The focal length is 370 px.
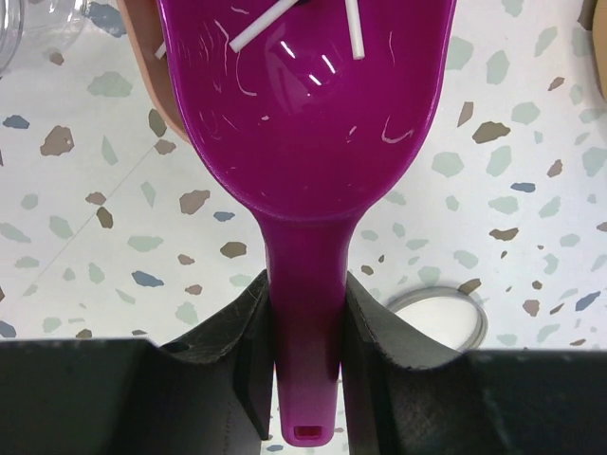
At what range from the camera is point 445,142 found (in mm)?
206

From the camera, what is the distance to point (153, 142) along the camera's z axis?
0.192m

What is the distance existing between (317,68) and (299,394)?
0.101 meters

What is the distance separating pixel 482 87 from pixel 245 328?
177 millimetres

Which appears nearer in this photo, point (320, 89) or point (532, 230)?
point (320, 89)

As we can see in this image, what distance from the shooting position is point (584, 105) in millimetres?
201

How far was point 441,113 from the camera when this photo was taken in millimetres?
197

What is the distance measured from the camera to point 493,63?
0.186 meters

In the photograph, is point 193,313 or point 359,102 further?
point 193,313

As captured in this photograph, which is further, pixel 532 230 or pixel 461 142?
pixel 532 230

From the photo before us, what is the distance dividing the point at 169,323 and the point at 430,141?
20.7 centimetres

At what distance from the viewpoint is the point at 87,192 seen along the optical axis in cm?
20.3

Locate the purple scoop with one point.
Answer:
(303, 114)

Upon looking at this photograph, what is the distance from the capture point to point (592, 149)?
216 mm

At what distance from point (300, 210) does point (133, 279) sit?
7.39 inches

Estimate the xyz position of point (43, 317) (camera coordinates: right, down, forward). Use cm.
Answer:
(-17.9, 5.6, 24.6)

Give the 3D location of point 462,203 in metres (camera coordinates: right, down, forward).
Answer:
(0.093, -0.018, 0.228)

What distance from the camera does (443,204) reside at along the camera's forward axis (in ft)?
0.747
